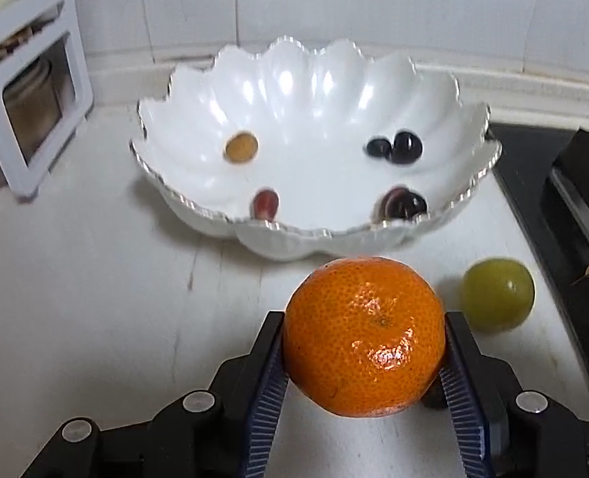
Does the spot at pixel (x=381, y=245) appear closer to the camera than the spot at pixel (x=529, y=123) in this picture? Return a boolean. True
Does the spot at pixel (x=104, y=378) appear closer to the camera than the spot at pixel (x=524, y=10) in this picture? Return a boolean. True
Does the spot at pixel (x=264, y=272) appear closer to the camera than the spot at pixel (x=319, y=48) in this picture? Return a boolean. True
depth of the spot at pixel (x=314, y=151)
Report lengths in millimeters. Digits only. 376
Please compute the straight-line distance between the spot at pixel (x=524, y=10) and the spot at pixel (x=319, y=48). Report lengths in millimeters. Digits only. 242
